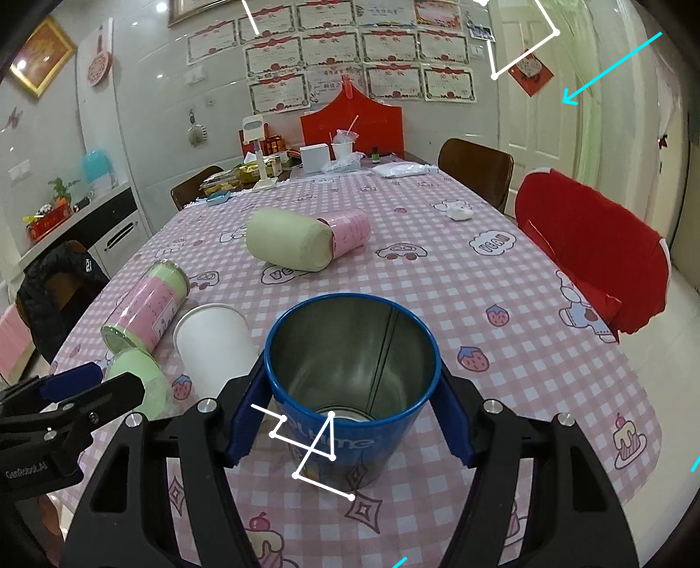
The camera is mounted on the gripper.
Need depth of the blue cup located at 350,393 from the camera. 145 mm
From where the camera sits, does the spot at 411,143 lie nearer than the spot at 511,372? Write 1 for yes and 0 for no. 0
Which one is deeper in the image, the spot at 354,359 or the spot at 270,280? the spot at 270,280
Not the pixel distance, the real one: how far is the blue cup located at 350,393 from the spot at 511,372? 150 mm
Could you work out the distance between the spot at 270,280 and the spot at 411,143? 1151 mm
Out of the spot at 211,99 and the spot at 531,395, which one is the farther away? the spot at 211,99
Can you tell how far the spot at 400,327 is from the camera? 117 mm
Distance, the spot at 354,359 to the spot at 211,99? 1419 mm
